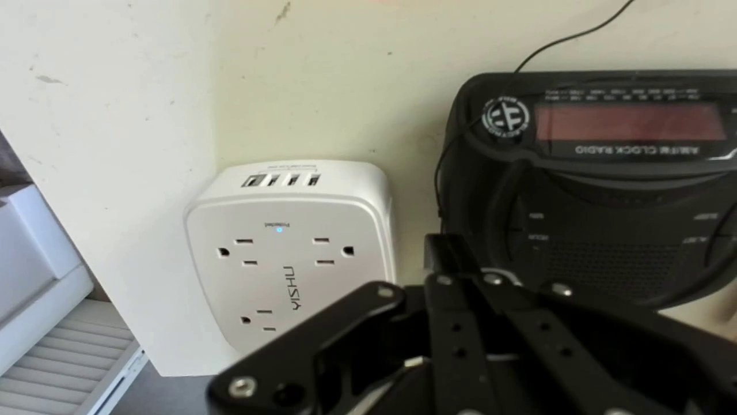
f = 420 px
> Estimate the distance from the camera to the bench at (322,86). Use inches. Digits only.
7.9
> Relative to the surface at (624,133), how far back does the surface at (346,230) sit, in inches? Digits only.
1.3
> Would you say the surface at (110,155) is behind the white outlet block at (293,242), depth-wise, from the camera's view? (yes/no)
yes
